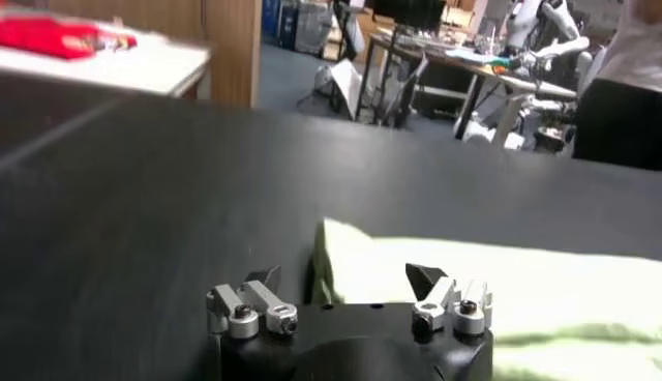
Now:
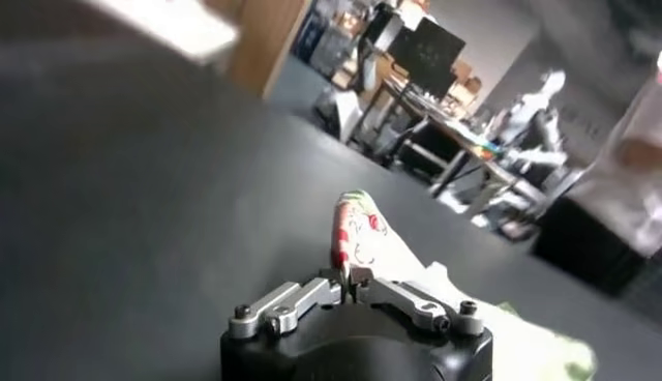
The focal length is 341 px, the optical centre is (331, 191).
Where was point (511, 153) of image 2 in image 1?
[527, 56]
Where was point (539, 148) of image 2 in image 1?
[556, 41]
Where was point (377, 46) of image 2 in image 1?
[352, 5]
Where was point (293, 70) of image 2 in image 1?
[281, 63]
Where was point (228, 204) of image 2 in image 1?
[227, 220]
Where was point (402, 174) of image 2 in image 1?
[422, 122]
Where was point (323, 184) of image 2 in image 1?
[321, 166]
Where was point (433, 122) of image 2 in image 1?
[434, 58]
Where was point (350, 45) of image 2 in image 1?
[327, 14]
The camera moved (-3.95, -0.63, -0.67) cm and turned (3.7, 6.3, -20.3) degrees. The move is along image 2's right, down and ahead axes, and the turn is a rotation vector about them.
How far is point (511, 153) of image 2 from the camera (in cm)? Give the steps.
Match in image 1: (527, 56)
Lens distortion: small
Corrected for the turn = (527, 56) rotated by (-3.7, -6.3, 20.3) degrees = (506, 151)
Parallax in x = 506 − 511 = -5 px, too small to triangulate
Estimated depth ≈ 251.1 cm
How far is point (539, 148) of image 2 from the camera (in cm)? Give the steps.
Match in image 1: (556, 41)
Lens distortion: small
Corrected for the turn = (556, 41) rotated by (-3.7, -6.3, 20.3) degrees = (533, 148)
Parallax in x = 533 − 539 = -6 px, too small to triangulate
Estimated depth ≈ 260.4 cm
